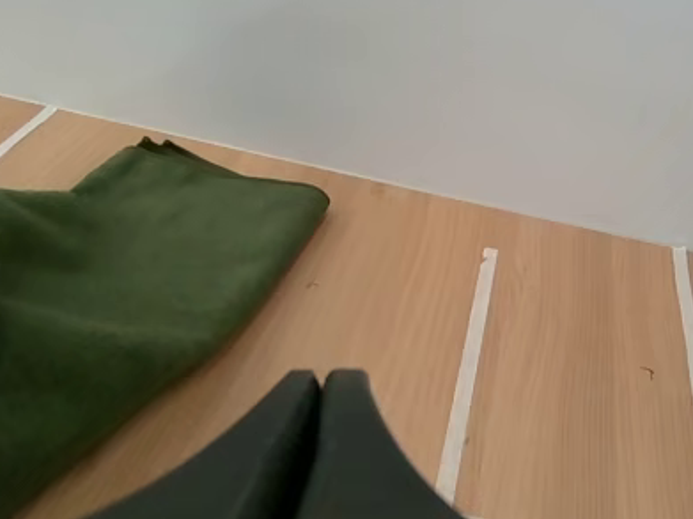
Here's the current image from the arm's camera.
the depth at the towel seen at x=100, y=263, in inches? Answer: 20.8 in
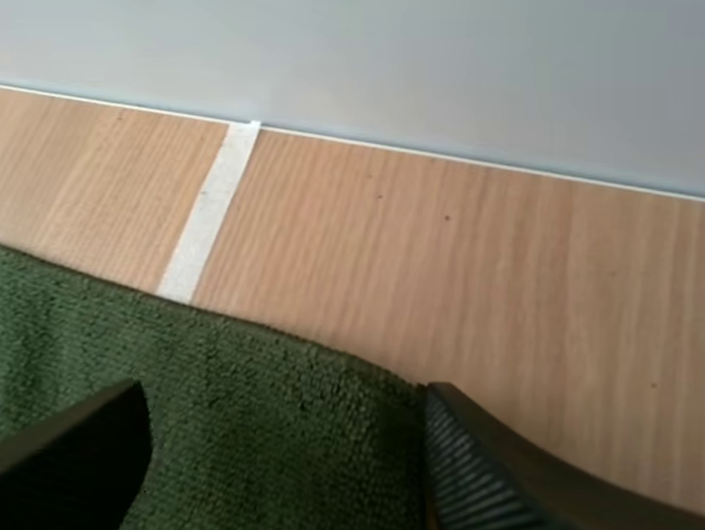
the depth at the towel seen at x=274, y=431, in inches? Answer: 5.2 in
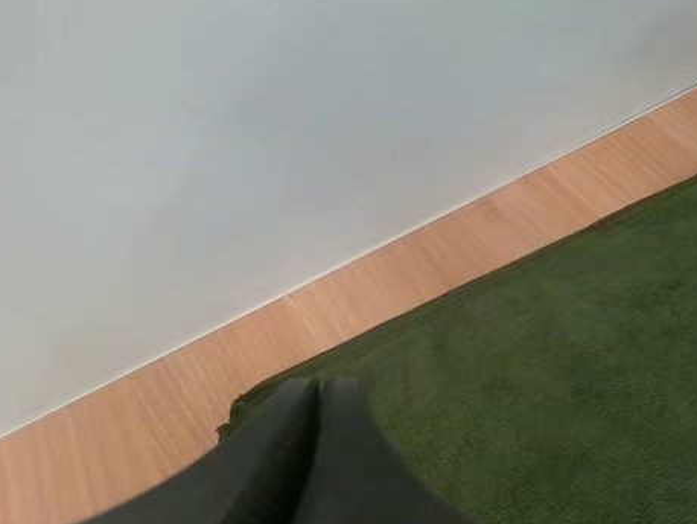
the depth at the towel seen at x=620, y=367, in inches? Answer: 11.5 in
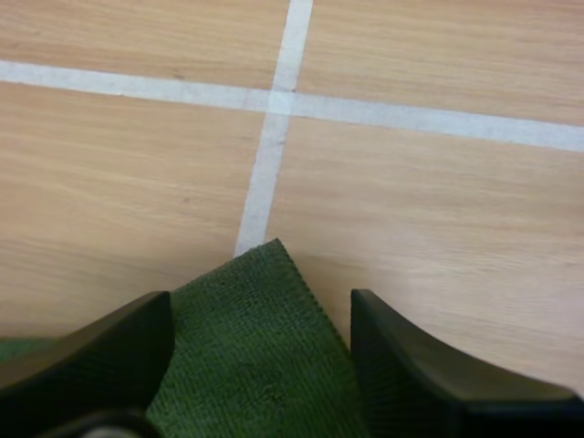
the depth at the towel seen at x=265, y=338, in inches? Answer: 4.5 in
